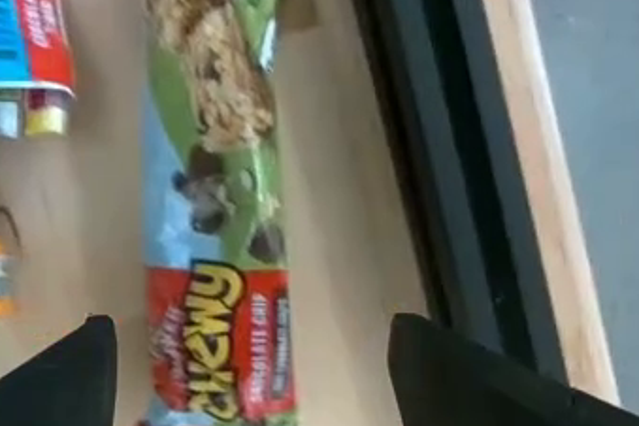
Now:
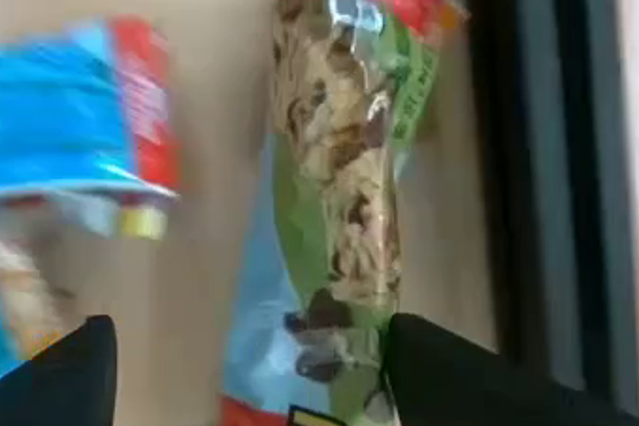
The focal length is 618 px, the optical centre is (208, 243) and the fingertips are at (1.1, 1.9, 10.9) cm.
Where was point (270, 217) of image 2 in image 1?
[147, 94]
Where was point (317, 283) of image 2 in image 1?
[190, 140]
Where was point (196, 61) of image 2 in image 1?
out of view
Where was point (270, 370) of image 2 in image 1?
[170, 232]
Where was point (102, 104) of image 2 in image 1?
out of view
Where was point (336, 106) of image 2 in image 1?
out of view
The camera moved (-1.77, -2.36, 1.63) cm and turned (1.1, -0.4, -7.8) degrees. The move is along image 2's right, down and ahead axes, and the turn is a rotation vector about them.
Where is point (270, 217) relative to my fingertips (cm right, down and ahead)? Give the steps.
Same point in image 1: (147, 94)
Lens distortion: small
Without the rotation = (147, 94) rotated by (-1.1, 0.4, 7.8) degrees = (171, 100)
Shift in y = 100 - 217 = -117 px
Pixels from centre = 100 - 243 = -143 px
Depth = (focal length · move down - pixels from centre · move ahead) / shift = (618 · (-2.36) - (-143) · 1.63) / (-117) = (-1458.48 - (-233.09)) / (-117) = -1225.39 / (-117) = 10.5 cm
Right of the camera = (x - centre x) · depth / focal length = (270 - 208) · 10.5 / 618 = 1.1 cm
Down from the camera = (y - centre y) · depth / focal length = (217 - 243) · 10.5 / 618 = -0.4 cm
Offset = (right, down, depth) - fingertips = (1.1, -0.4, 10.5) - (1.1, 1.9, 10.9) = (0.0, -2.3, -0.4) cm
Between the fingers? no
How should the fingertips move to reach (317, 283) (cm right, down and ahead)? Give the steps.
Same point in image 1: (190, 140)
Lens distortion: small
Without the rotation = (190, 140) rotated by (-1.1, 0.4, 7.8) degrees = (208, 151)
Shift in y = 151 - 283 = -132 px
Pixels from centre = 151 - 243 = -92 px
Depth = (focal length · move down - pixels from centre · move ahead) / shift = (618 · (-2.36) - (-92) · 1.63) / (-132) = (-1458.48 - (-149.96)) / (-132) = -1308.52 / (-132) = 9.9 cm
Right of the camera = (x - centre x) · depth / focal length = (317 - 208) · 9.9 / 618 = 1.7 cm
Down from the camera = (y - centre y) · depth / focal length = (283 - 243) · 9.9 / 618 = 0.6 cm
Offset = (right, down, depth) - fingertips = (1.7, 0.6, 9.9) - (1.1, 1.9, 10.9) = (0.6, -1.3, -1.0) cm
Between the fingers? maybe
